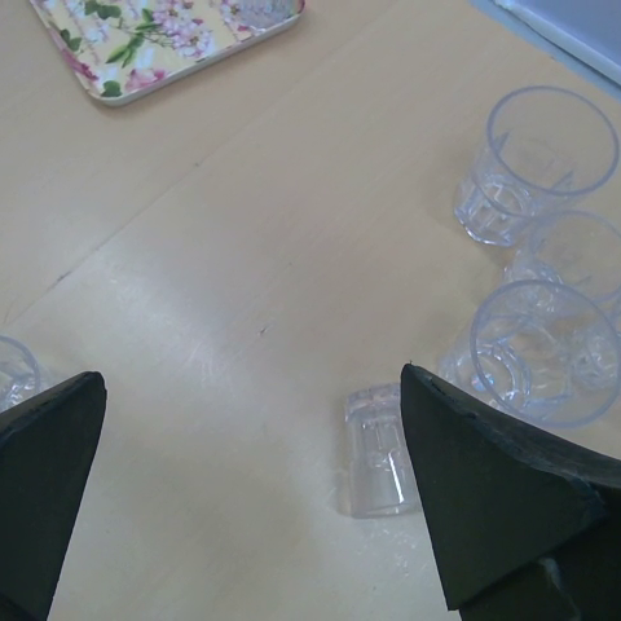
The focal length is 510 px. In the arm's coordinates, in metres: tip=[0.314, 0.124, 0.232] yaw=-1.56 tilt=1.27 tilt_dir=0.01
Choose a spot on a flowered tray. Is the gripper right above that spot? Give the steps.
Flowered tray: at (127, 48)
Going straight down, the gripper lands at: (256, 463)
Offset right in the picture ≈ -0.116 m
Offset up in the picture ≈ 0.354 m
Picture right, in the arm's axes = (cos(yaw), sin(yaw)) = (cos(-1.56), sin(-1.56)) = (0.011, -1.000)
Picture up, in the arm's axes = (-sin(yaw), cos(yaw)) = (1.000, 0.011)
Move = offset right × picture right + offset up × picture up = -0.116 × (0.011, -1.000) + 0.354 × (1.000, 0.011) = (0.353, 0.120) m
Target = tip + move = (0.314, 0.124) + (0.353, 0.120) = (0.667, 0.244) m
Length of the move = √(0.353² + 0.120²) = 0.373 m
Lined up (within 0.02 m)? 0.373 ≥ 0.02, so no
